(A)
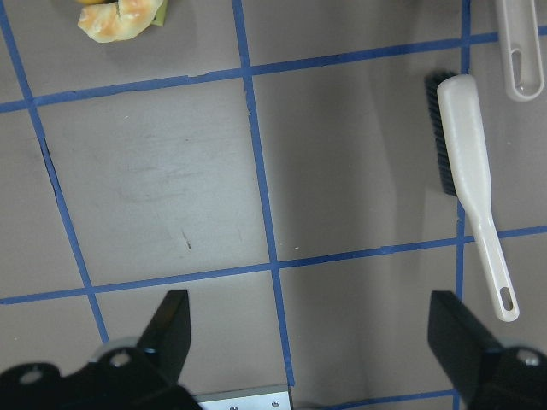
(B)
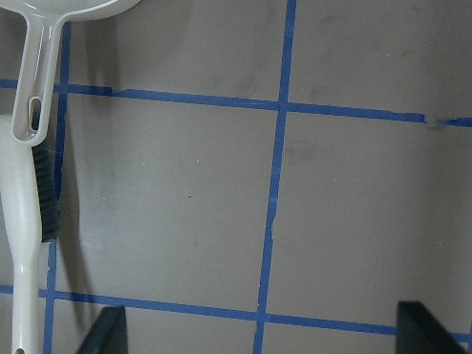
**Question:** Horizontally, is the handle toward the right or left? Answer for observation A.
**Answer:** right

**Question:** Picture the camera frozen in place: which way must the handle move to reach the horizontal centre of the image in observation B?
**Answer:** right

